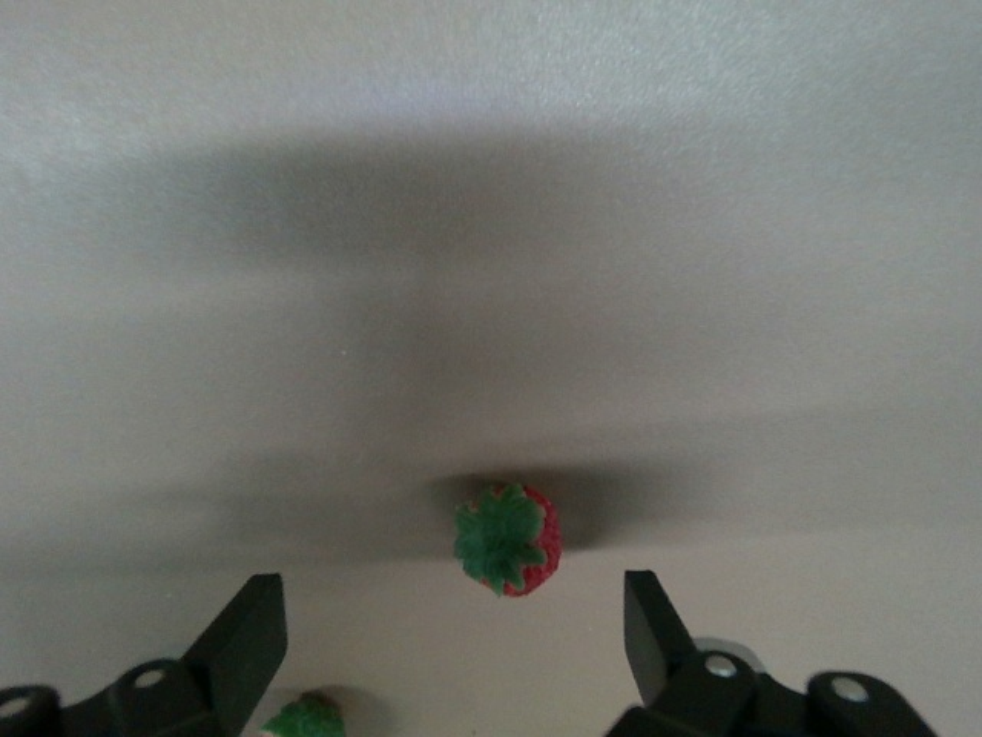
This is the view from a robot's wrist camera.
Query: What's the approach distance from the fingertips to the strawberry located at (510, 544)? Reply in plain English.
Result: Counting only the direction the gripper points, the strawberry located at (510, 544) is ahead of the jaw tips by 1.1 cm.
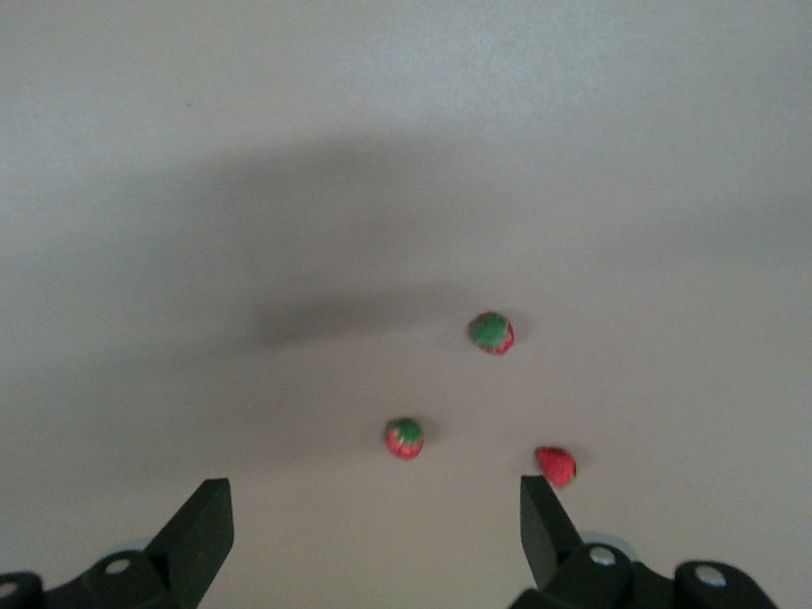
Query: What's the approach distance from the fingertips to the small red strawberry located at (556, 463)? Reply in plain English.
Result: Counting only the direction the gripper points, the small red strawberry located at (556, 463) is ahead of the jaw tips by 25.7 cm.
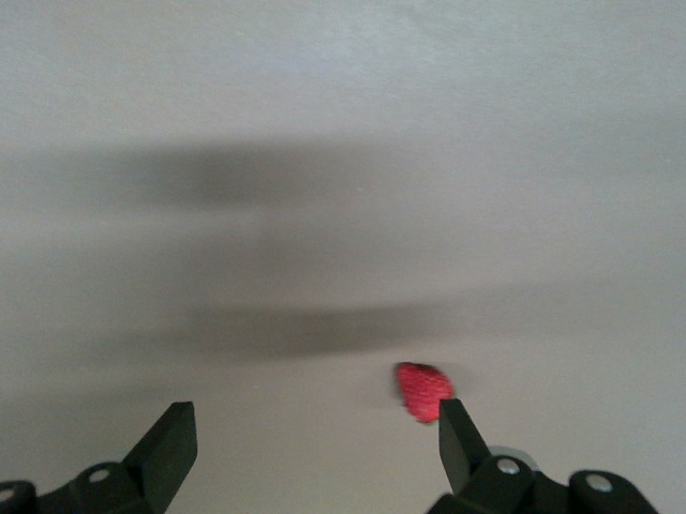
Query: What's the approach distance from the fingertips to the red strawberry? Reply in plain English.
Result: Counting only the direction the gripper points, the red strawberry is ahead of the jaw tips by 8.1 cm.
